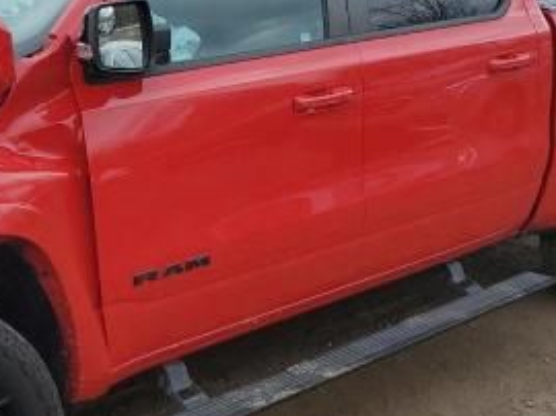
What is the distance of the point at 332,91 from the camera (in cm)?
345

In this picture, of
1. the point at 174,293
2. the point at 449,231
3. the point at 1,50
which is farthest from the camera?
the point at 449,231

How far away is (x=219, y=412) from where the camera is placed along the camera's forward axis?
10.7ft

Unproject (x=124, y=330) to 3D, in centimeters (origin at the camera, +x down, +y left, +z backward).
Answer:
(37, 46, -306)

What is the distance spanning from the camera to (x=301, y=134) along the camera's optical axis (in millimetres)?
3379

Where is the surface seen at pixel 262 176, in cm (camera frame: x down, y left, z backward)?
(-10, 5, -329)

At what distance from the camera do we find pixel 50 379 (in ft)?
9.19

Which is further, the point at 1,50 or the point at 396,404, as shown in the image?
the point at 396,404

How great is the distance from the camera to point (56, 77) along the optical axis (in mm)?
2819

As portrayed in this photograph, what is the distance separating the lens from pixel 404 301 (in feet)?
16.5

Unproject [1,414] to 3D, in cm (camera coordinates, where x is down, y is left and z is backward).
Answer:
(56, 75, -276)

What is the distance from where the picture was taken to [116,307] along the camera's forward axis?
3.01 metres

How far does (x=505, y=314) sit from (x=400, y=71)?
1.87m

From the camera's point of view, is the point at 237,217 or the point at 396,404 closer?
the point at 237,217

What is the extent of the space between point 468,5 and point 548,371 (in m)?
1.59

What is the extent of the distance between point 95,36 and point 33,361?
0.90 meters

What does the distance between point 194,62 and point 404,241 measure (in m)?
1.20

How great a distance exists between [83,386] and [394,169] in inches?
54.2

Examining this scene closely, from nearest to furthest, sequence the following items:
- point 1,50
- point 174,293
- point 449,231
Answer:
point 1,50
point 174,293
point 449,231

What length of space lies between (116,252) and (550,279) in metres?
2.34

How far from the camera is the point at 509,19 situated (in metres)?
4.22

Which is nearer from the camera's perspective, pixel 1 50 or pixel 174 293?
pixel 1 50

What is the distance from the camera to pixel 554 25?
14.3 ft
